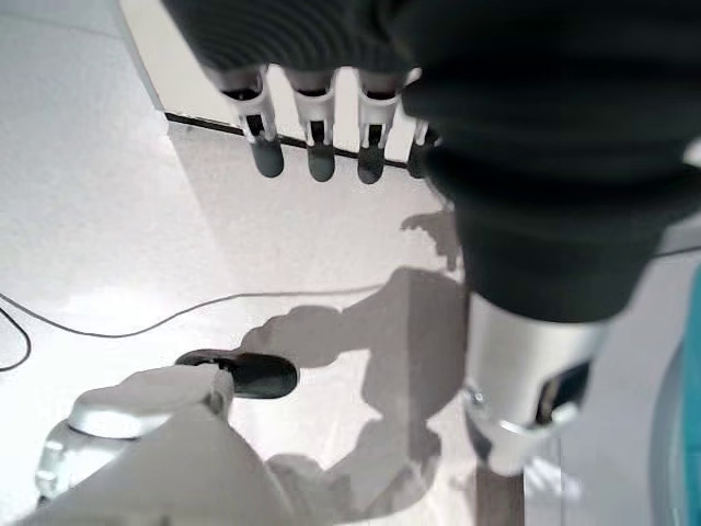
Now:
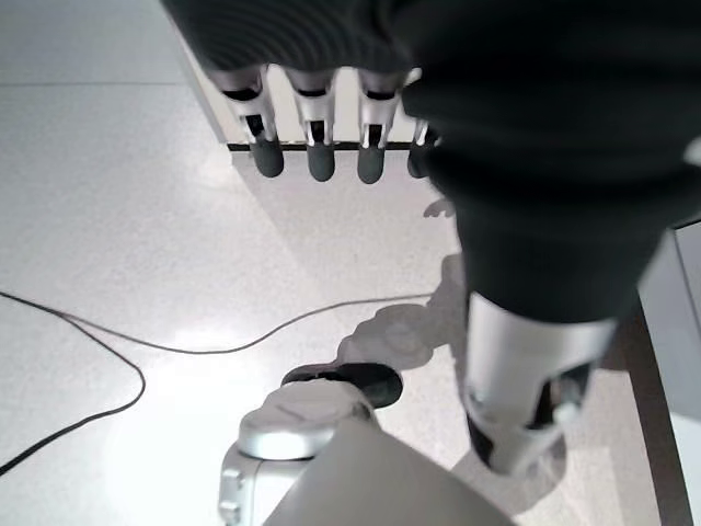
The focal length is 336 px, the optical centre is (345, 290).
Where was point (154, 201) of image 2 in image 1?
[73, 155]
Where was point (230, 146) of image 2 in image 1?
[168, 115]
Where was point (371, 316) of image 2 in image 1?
[285, 312]
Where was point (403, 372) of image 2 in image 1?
[303, 368]
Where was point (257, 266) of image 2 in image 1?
[174, 243]
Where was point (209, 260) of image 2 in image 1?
[122, 227]
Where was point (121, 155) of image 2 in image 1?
[46, 100]
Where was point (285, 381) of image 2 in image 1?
[177, 362]
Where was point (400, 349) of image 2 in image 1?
[306, 346]
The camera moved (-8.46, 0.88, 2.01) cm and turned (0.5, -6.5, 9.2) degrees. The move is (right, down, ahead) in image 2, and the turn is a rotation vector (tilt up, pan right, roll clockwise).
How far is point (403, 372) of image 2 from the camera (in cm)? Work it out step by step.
In image 1: (303, 368)
Lens distortion: small
Without the rotation = (303, 368) rotated by (-0.5, 6.5, -9.2) degrees = (354, 373)
Disparity in x = 354 − 403 = -49 px
Pixels from centre = 354 − 345 = 9 px
Depth = (focal length × move right − pixels from centre × move ahead) ÷ disparity = (336 × (-8.46) − 9 × 2.01) ÷ (-49) = (-2842.56 − 18.09) ÷ (-49) = -2860.65 ÷ (-49) = 58.4 cm
